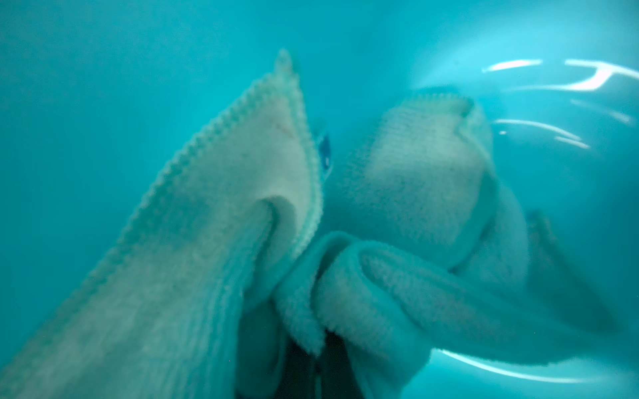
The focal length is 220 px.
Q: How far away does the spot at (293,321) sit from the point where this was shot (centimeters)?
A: 7.5 cm.
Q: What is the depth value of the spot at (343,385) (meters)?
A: 0.059 m.
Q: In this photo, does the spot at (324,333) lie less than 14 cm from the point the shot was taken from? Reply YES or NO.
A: YES.
